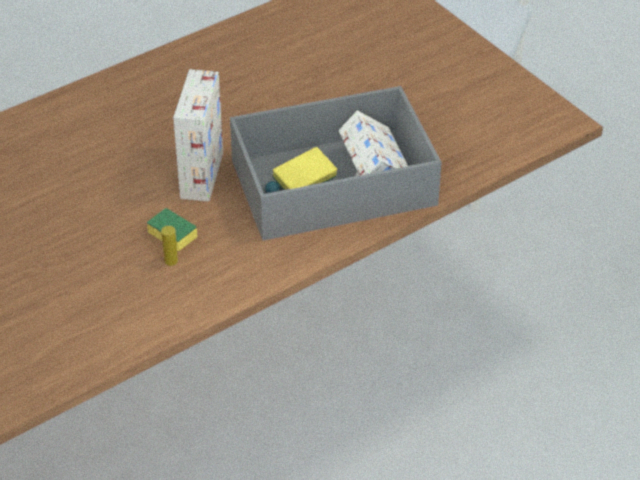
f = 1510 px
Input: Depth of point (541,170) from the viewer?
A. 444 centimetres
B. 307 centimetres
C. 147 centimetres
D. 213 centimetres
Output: A.
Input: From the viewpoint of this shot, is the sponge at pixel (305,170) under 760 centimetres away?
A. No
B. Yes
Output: B.
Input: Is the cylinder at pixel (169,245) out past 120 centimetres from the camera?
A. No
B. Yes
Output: B.
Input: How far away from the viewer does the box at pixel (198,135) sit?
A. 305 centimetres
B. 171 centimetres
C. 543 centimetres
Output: A.
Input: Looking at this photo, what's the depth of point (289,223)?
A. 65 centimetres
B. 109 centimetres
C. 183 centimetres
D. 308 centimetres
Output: D.
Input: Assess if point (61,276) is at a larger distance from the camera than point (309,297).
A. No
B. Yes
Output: A.
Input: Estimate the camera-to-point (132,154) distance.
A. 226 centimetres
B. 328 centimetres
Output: B.
